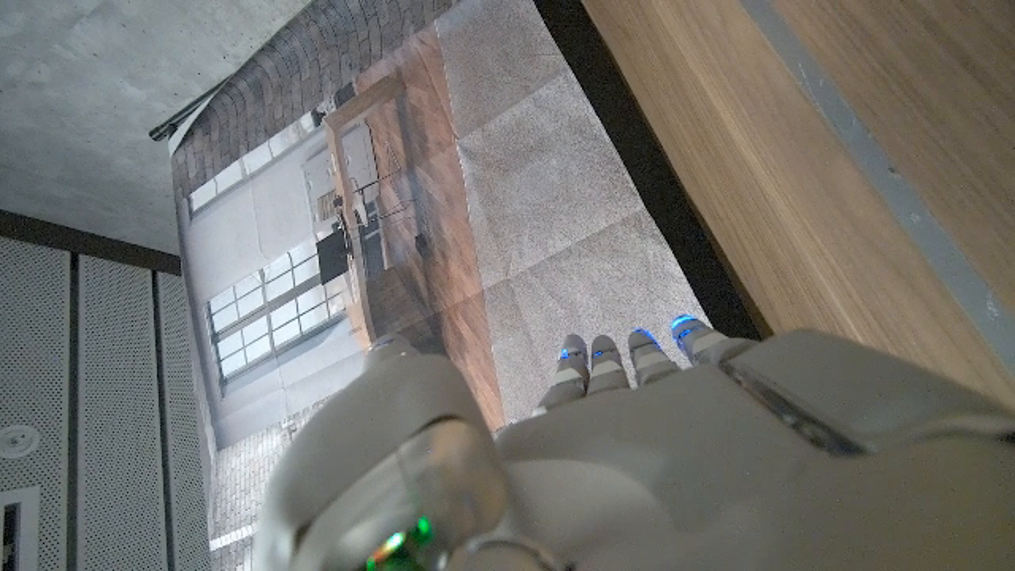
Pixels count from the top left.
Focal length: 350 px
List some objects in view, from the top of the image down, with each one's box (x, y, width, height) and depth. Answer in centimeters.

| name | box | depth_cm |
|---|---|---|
| wooden panel | [584, 0, 431, 406] | 27.3 |
| wooden panel | [325, 76, 79, 56] | 61.5 |
| wooden panel | [325, 117, 51, 234] | 54.6 |

